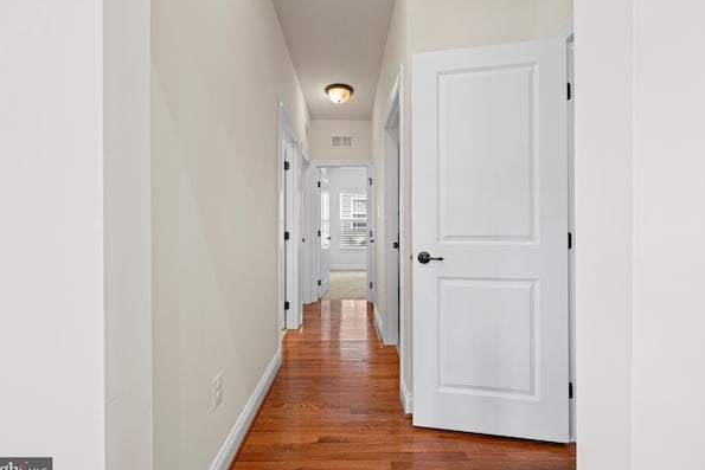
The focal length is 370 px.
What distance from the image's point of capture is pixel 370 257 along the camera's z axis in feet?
16.9

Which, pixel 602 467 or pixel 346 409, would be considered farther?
pixel 346 409

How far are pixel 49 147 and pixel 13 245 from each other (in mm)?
191

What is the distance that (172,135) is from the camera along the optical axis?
46.2 inches

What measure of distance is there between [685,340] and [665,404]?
0.12 meters

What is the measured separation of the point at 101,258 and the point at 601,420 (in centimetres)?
103

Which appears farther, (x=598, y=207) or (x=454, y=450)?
(x=454, y=450)

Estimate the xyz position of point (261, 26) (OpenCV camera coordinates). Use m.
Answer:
(-0.59, -1.35, 2.36)

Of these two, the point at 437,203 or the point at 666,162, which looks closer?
the point at 666,162

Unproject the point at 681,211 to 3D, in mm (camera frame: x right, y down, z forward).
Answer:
(562, -41, 632)

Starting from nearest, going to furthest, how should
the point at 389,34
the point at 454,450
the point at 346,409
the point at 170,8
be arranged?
the point at 170,8 < the point at 454,450 < the point at 346,409 < the point at 389,34

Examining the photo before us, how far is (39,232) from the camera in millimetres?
668

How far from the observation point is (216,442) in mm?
1519

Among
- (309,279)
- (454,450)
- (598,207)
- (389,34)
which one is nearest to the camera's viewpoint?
(598,207)

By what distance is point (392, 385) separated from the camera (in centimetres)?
256

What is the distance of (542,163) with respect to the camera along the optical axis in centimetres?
184

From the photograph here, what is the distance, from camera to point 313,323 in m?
4.19

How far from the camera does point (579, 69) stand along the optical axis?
81 centimetres

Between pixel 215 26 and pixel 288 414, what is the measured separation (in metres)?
2.04

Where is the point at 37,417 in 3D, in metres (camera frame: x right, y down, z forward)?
(-0.58, 0.34, 0.68)

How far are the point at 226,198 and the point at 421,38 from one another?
1407mm

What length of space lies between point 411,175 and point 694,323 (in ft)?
4.94

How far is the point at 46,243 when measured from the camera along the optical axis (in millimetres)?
668
